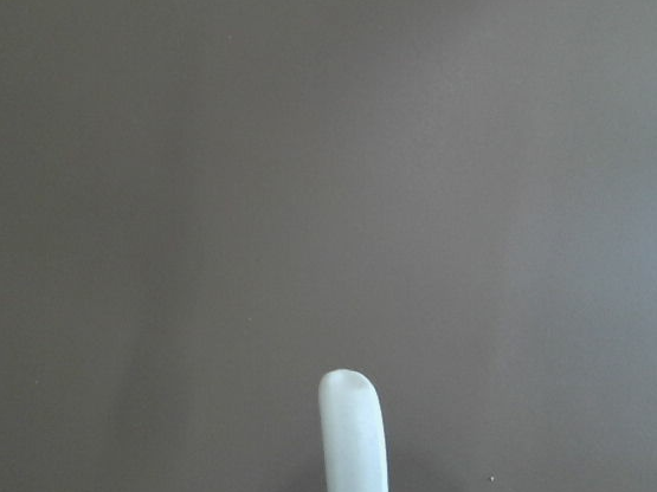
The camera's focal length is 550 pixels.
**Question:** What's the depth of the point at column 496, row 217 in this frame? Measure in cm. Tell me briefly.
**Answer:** The point at column 496, row 217 sits 34.1 centimetres from the camera.

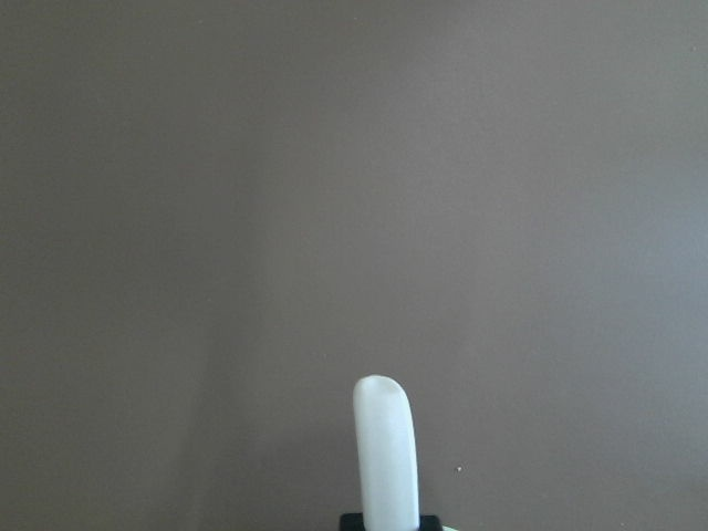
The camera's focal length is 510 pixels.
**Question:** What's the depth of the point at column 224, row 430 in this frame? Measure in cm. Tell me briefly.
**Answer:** The point at column 224, row 430 sits 25.8 centimetres from the camera.

